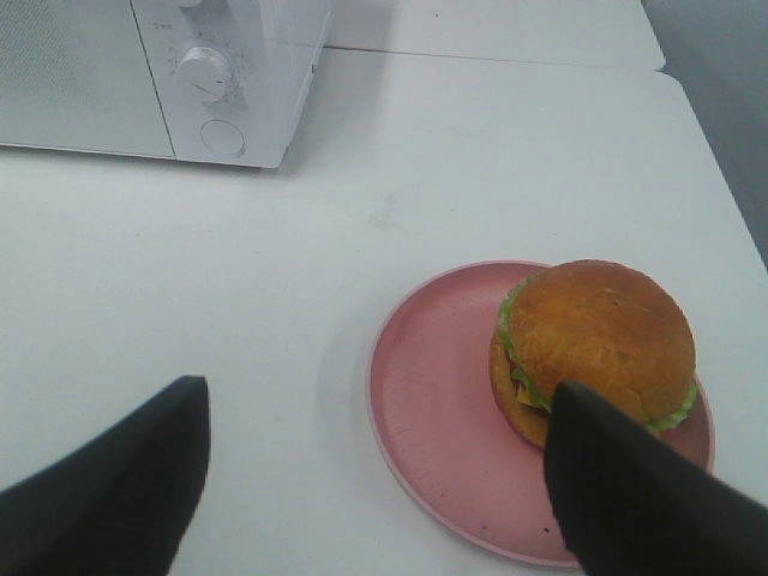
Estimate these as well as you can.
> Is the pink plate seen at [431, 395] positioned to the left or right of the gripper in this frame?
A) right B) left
A
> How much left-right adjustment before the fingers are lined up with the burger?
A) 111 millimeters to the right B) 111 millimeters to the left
A
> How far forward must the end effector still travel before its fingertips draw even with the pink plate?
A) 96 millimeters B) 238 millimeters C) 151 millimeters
B
